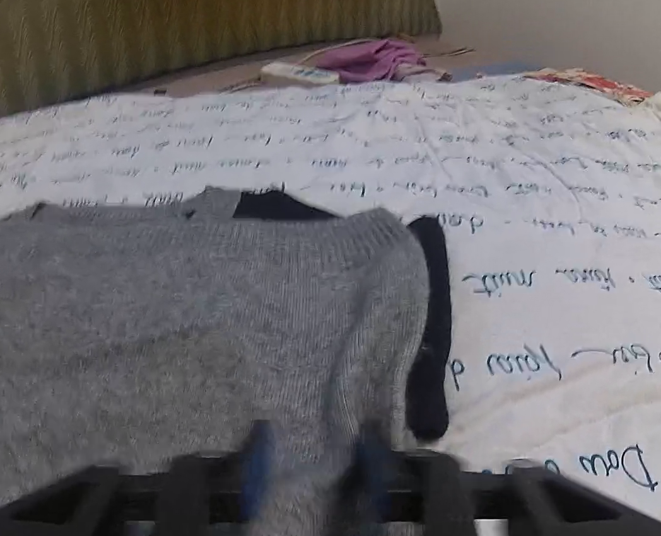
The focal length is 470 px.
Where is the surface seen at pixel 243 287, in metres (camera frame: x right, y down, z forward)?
(-0.043, 0.009, 0.231)

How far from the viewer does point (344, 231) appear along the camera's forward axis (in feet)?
0.923

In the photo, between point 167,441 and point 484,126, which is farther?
point 484,126

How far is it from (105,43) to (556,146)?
3.213 ft

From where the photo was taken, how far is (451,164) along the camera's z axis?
41.8cm

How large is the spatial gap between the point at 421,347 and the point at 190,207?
0.217 m

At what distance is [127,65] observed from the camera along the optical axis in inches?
39.23

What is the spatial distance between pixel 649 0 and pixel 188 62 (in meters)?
1.641

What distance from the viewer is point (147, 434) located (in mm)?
163

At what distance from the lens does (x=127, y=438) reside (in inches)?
6.34

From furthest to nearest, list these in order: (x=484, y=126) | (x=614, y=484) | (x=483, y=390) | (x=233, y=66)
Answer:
(x=233, y=66), (x=484, y=126), (x=483, y=390), (x=614, y=484)

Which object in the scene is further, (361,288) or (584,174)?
(584,174)

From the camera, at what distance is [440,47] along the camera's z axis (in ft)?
5.160

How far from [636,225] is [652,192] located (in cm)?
9.7

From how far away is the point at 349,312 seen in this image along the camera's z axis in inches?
8.68

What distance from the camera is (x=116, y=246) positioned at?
10.01 inches

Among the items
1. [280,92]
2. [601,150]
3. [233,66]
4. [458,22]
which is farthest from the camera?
[458,22]

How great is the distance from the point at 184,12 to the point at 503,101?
85.8cm

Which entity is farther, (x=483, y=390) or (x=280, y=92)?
(x=280, y=92)

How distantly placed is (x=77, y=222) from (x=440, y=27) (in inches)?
81.23

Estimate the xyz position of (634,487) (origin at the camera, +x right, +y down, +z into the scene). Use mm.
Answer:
(124, 84, 146)

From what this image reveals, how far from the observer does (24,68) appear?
80.1cm

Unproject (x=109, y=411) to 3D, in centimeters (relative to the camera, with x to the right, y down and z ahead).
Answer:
(-8.9, 5.6, 16.8)
